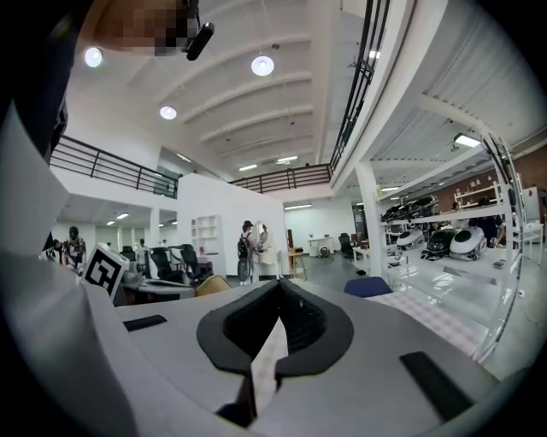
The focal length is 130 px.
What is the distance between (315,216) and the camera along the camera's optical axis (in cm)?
556.3

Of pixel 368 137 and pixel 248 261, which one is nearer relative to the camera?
pixel 368 137

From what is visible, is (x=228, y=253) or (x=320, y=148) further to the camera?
(x=320, y=148)

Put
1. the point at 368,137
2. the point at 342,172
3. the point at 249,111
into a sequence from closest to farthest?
the point at 368,137 → the point at 342,172 → the point at 249,111

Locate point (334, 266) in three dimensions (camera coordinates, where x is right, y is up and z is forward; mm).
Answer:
(1738, -1504, 3585)

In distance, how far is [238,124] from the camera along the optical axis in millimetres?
4907

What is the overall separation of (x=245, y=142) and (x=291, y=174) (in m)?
3.262

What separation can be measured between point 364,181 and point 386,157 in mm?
1227

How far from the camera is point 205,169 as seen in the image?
20.441 feet

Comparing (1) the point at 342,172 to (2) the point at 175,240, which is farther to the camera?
(2) the point at 175,240

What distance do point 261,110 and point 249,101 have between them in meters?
0.693

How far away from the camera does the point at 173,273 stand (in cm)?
266.7

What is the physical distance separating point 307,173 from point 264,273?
387.3 cm

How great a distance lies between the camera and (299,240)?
559.6cm

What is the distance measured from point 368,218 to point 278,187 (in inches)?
139.52

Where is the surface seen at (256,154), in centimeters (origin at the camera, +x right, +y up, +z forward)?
(-118.4, 369.2, 706.1)

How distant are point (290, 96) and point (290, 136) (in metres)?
1.987

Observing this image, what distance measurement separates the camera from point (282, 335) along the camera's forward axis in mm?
485

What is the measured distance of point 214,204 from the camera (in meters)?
3.685

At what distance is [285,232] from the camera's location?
3280 mm

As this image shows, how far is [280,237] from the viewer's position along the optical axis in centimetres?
329.4

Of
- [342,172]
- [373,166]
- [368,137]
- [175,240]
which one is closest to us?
[368,137]

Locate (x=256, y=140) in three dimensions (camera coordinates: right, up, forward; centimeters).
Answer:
(-103.7, 393.4, 600.5)
